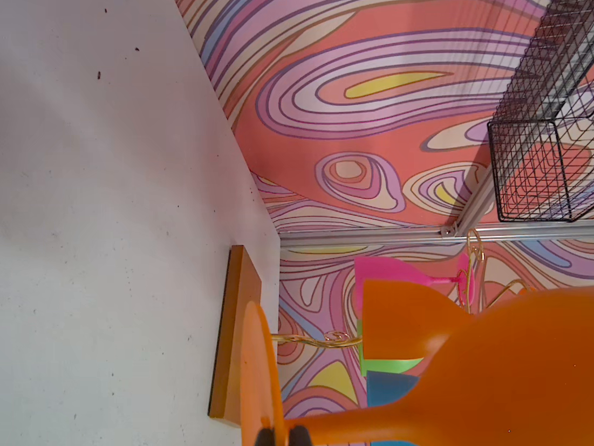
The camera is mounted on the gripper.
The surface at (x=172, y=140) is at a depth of 35.2 cm.
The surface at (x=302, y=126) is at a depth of 61.7 cm.
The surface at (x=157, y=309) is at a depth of 30.3 cm.
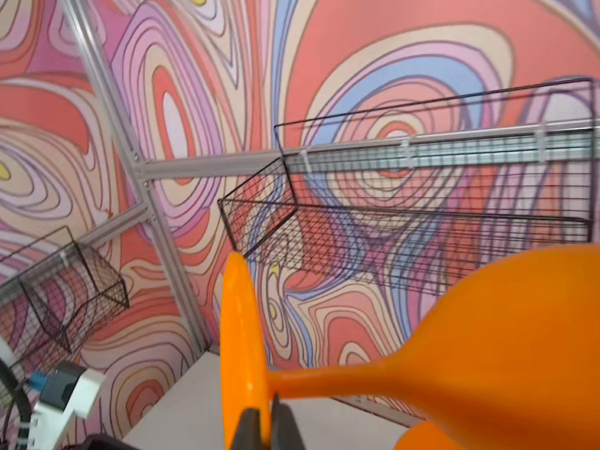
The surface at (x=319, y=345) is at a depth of 81.2 cm.
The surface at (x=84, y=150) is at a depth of 77.9 cm.
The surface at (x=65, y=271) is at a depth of 74.8 cm.
